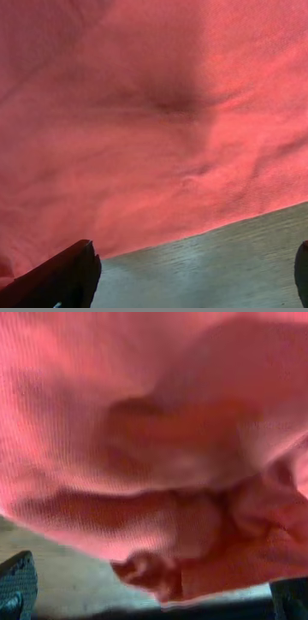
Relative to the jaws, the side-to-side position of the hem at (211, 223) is 0.010 metres to the right.
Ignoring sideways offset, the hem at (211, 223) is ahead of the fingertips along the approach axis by 0.081 metres.
